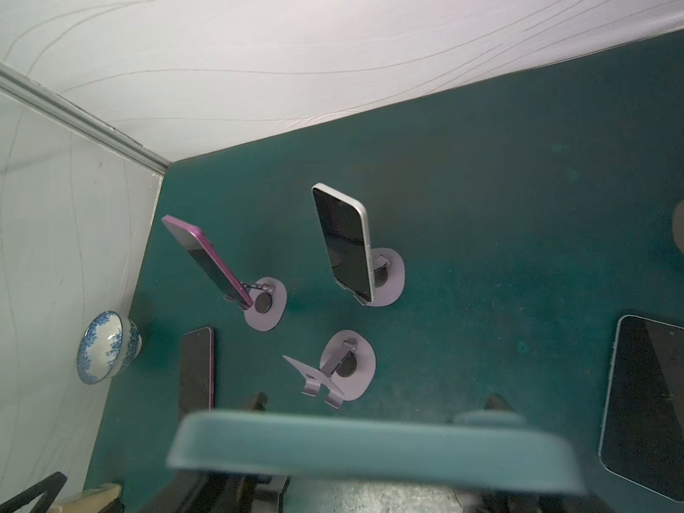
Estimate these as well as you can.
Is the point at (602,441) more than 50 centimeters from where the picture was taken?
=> no
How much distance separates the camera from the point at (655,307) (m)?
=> 0.278
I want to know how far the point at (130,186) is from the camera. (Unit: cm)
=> 70.0
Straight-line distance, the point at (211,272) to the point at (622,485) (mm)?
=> 504
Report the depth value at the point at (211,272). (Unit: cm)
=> 40.4
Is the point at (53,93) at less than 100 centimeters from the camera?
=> yes
